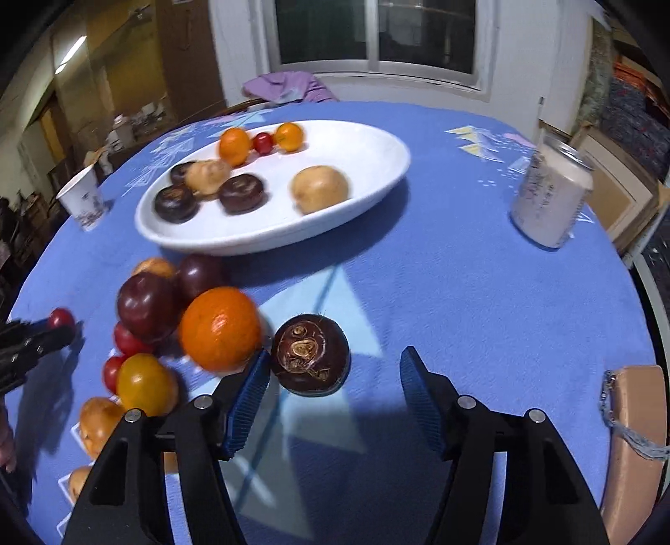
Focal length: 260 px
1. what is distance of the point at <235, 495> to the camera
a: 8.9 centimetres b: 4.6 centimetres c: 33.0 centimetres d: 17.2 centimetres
a
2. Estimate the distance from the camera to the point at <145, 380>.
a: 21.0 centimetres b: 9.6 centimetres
b
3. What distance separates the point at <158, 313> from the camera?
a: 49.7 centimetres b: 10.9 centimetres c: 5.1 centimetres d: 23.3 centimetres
b
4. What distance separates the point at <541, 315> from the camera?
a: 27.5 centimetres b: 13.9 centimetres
b
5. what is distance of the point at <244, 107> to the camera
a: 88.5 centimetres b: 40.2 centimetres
a
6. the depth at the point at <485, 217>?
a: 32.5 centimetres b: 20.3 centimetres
b
